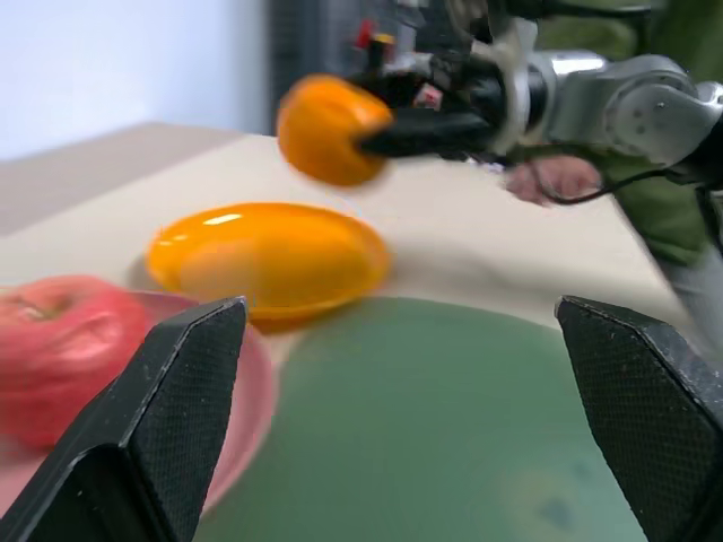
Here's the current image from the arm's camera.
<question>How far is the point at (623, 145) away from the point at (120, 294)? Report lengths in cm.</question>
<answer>about 31.9 cm</answer>
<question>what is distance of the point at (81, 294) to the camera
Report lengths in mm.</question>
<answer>about 213 mm</answer>
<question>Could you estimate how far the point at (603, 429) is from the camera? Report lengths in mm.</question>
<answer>about 82 mm</answer>
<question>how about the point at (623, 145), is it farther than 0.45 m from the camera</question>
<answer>no</answer>
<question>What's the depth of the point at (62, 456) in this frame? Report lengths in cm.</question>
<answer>about 5.4 cm</answer>
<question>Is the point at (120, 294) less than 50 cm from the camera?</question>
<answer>yes</answer>
